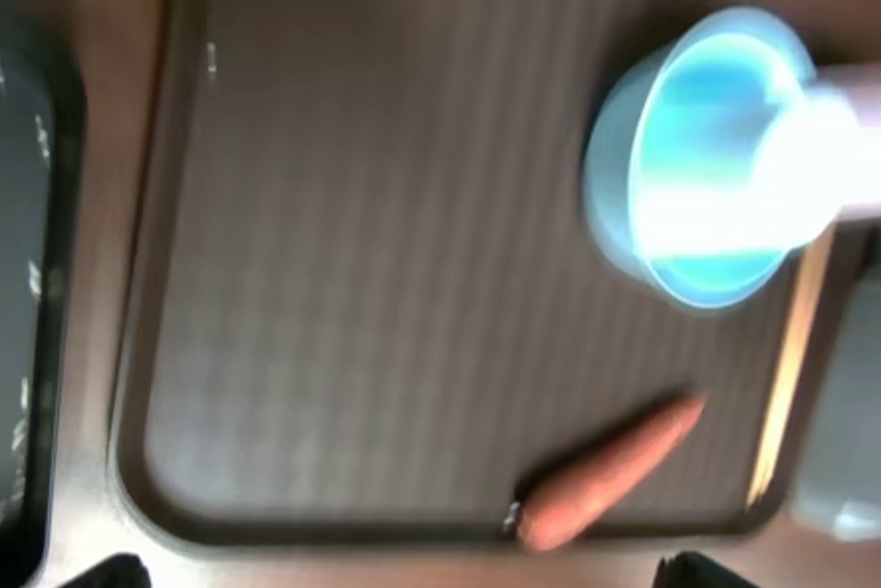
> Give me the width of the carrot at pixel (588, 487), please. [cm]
2.4 centimeters
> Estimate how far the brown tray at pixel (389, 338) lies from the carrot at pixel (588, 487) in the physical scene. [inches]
5.0 inches
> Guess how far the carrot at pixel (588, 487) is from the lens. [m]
0.321 meters
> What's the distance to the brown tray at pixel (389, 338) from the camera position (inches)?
11.2 inches
